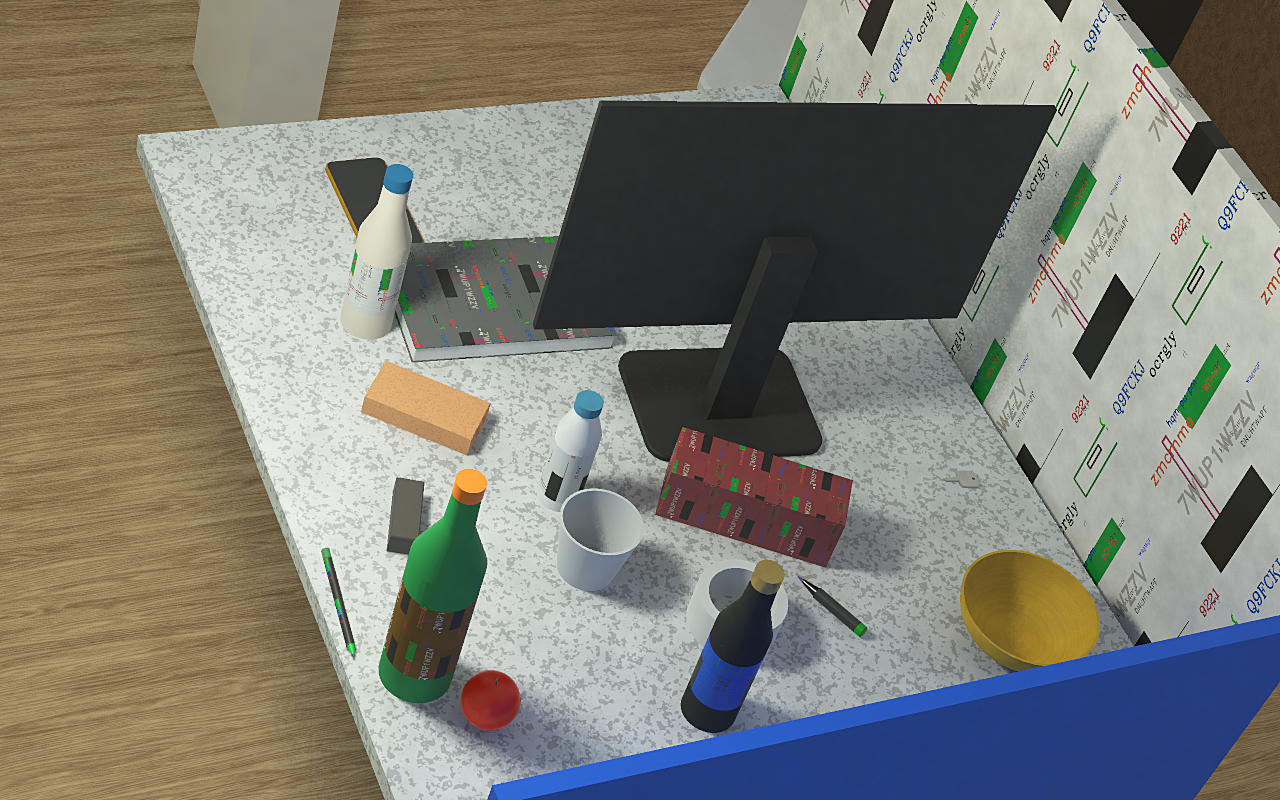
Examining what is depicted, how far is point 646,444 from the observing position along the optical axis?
2675mm

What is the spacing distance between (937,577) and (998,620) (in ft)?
0.277

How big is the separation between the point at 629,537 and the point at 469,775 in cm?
33.7

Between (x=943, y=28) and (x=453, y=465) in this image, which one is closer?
(x=453, y=465)

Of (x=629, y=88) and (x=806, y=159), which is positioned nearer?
(x=806, y=159)

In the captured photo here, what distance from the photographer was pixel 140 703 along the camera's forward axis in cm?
308.6

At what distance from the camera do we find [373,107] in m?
4.024

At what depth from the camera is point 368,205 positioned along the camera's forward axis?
2.831 m

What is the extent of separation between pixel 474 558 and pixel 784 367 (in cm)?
69.8

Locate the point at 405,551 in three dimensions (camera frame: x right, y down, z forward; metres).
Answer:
(-0.249, 0.161, 2.481)

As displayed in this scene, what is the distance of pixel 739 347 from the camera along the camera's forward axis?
2.636m

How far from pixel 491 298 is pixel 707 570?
0.459m

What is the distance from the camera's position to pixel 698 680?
7.832 feet

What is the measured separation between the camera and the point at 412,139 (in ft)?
9.666

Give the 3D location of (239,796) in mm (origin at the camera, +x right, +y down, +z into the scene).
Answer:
(-518, 513, 3027)

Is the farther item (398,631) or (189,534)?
(189,534)

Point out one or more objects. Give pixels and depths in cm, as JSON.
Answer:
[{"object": "box", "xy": [754, 497], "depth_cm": 256.3}, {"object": "pen", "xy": [338, 600], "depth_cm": 241.1}]

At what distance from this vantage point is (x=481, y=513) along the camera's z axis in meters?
2.551
